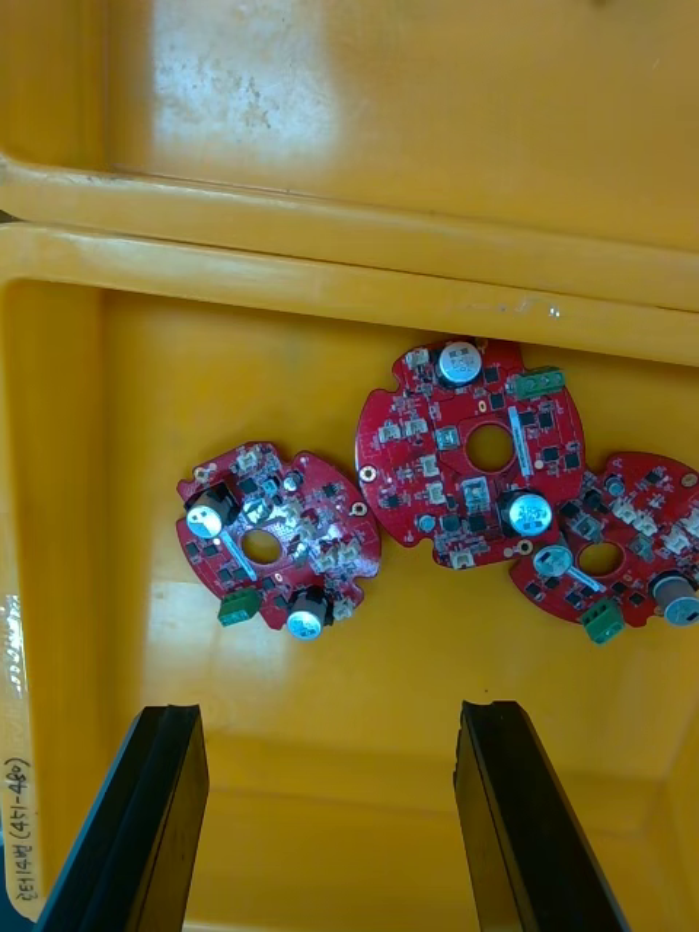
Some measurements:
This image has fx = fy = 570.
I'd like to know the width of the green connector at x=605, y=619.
The width of the green connector at x=605, y=619 is 1.8cm.
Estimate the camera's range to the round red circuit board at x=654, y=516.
The round red circuit board at x=654, y=516 lies at roughly 23.9cm from the camera.
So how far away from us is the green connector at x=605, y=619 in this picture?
Along the camera's viewing axis, the green connector at x=605, y=619 is 25.8cm out.
